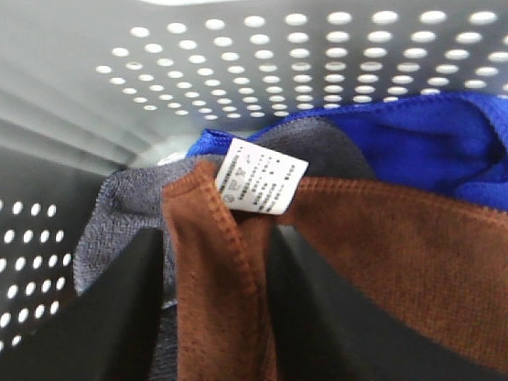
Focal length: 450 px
Which is closest to the gripper fingers — the grey cloth at (x=120, y=216) or the blue cloth at (x=416, y=137)? Answer: The grey cloth, it's closer.
Given the gripper's current pointing direction, how far ahead of the fingertips is the towel at (x=362, y=261) in millimetres? No need to be exact. Answer: About 13 mm, forward only.
Hey, is the hand aimed at the towel at (x=362, y=261) to within about 20 mm? (Y/N) Answer: N.
how far to the small white tag at (x=261, y=177) from the fingertips
(Unit: millimetres) No need to be exact. Answer: My estimate: 38 mm.
